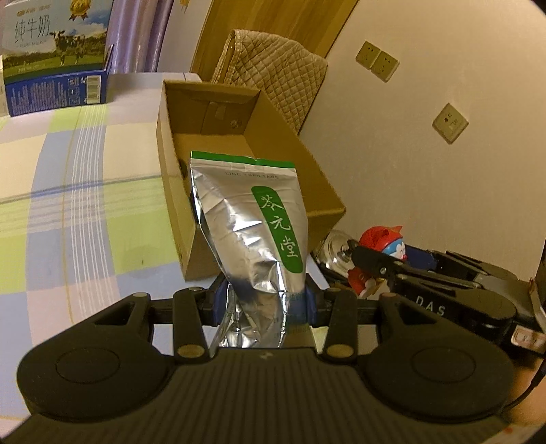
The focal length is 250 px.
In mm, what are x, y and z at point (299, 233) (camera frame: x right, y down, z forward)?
(17, 8, 128)

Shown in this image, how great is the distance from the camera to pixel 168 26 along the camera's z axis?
1.031 meters

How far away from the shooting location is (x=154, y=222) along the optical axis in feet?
1.180

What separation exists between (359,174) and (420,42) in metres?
0.505

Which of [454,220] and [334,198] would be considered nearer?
[334,198]

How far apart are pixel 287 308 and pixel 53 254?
338 millimetres

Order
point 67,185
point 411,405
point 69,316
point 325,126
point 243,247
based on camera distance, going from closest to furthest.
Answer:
point 411,405, point 243,247, point 69,316, point 67,185, point 325,126

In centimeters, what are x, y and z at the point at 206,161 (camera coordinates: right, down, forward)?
(-3.3, -3.0, 13.5)

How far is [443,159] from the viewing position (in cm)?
57.0

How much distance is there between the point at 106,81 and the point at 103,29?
0.432ft

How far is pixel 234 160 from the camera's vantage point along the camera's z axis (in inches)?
5.61

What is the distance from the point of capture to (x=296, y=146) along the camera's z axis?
0.416 meters

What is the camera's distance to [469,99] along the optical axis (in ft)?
1.507

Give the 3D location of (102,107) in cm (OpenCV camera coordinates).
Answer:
(-38.2, -25.4, 46.5)

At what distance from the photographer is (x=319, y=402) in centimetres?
4.3

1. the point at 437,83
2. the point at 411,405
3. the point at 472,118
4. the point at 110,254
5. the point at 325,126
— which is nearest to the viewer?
the point at 411,405

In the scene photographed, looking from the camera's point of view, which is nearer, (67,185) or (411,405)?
(411,405)

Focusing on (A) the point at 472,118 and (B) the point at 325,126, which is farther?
(B) the point at 325,126

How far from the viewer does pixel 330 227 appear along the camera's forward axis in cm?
35.7

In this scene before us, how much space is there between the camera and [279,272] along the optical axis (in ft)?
0.371

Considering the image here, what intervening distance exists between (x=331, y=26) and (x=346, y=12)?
0.297 ft

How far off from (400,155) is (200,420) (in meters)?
0.808

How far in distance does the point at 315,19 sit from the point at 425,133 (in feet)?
1.768
